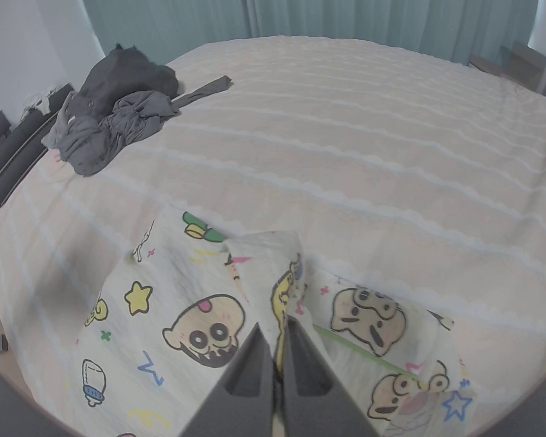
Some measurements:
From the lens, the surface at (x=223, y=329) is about 10.8 centimeters away.
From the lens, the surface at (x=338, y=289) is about 14.6 centimeters away.
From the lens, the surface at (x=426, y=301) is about 14.4 centimeters away.
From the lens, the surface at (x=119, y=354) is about 10.0 centimeters away.
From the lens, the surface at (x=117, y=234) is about 22.1 centimeters away.
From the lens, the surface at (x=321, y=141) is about 27.3 centimeters away.
